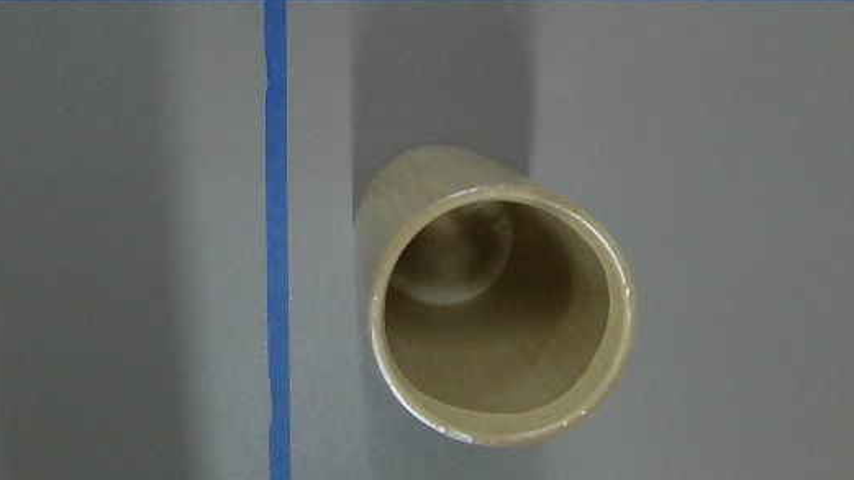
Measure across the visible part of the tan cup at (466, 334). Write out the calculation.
True span ≈ 8.0 cm
Edge pixels: (423, 421), (539, 189)
Span in the image = √((539 − 423)² + (421 − 189)²) = 259 px
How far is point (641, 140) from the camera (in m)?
0.351
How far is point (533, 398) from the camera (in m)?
0.249
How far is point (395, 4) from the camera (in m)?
0.340
